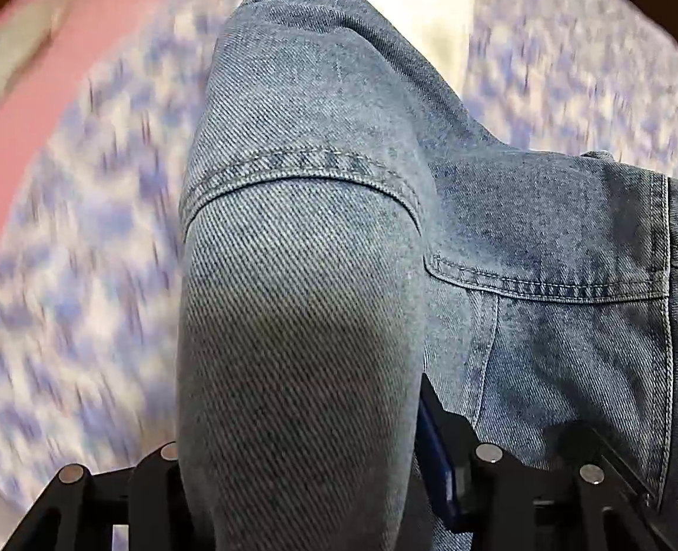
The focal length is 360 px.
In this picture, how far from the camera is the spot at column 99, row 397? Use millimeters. 312 mm
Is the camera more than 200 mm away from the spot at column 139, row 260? yep
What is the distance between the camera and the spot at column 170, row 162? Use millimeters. 378 mm
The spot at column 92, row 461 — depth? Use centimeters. 29.1 cm
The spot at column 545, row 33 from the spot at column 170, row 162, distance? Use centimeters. 73.1 cm
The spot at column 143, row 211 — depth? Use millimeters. 362 mm
